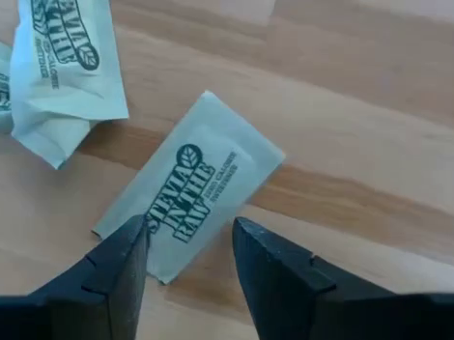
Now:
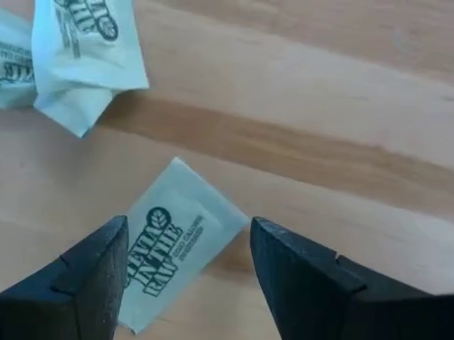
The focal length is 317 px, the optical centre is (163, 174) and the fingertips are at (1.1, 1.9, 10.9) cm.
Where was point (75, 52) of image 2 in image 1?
[54, 82]
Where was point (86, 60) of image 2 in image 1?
[64, 90]
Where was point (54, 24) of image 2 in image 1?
[33, 53]
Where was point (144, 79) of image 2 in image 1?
[124, 109]
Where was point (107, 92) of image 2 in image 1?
[85, 123]
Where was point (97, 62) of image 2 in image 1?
[75, 92]
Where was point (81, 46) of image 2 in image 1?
[60, 76]
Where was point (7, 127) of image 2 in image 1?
out of view
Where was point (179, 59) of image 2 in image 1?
[161, 89]
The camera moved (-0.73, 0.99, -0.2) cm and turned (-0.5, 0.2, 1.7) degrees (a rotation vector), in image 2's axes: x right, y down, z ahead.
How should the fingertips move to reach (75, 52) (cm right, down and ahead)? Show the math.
Same point in image 1: (54, 82)
Lens distortion: small
With the camera's turn undone = (54, 82) rotated by (0.5, -0.2, -1.7) degrees = (50, 82)
Disparity in y = 82 - 52 = 30 px
Pixels from centre = 82 - 174 = -92 px
Depth = (focal length * move down - pixels from centre * move ahead) / disparity = (317 * 0.99 - (-92) * (-0.2)) / 30 = (313.83 - 18.4) / 30 = 295.43 / 30 = 9.8 cm
Right of the camera = (x - centre x) * depth / focal length = (75 - 163) * 9.8 / 317 = -2.7 cm
Down from the camera = (y - centre y) * depth / focal length = (52 - 174) * 9.8 / 317 = -3.8 cm
From the fingertips = (right, down, depth) - fingertips = (-2.7, -3.8, 9.8) - (1.1, 1.9, 10.9) = (-3.8, -5.7, -1.1) cm
Between the fingers? no
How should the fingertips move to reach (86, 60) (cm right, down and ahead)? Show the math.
Same point in image 1: (64, 90)
Lens distortion: small
With the camera's turn undone = (64, 90) rotated by (0.5, -0.2, -1.7) degrees = (60, 90)
Disparity in y = 90 - 60 = 30 px
Pixels from centre = 90 - 174 = -84 px
Depth = (focal length * move down - pixels from centre * move ahead) / disparity = (317 * 0.99 - (-84) * (-0.2)) / 30 = (313.83 - 16.8) / 30 = 297.03 / 30 = 9.9 cm
Right of the camera = (x - centre x) * depth / focal length = (86 - 163) * 9.9 / 317 = -2.4 cm
Down from the camera = (y - centre y) * depth / focal length = (60 - 174) * 9.9 / 317 = -3.6 cm
From the fingertips = (right, down, depth) - fingertips = (-2.4, -3.6, 9.9) - (1.1, 1.9, 10.9) = (-3.5, -5.5, -1.0) cm
Between the fingers? no
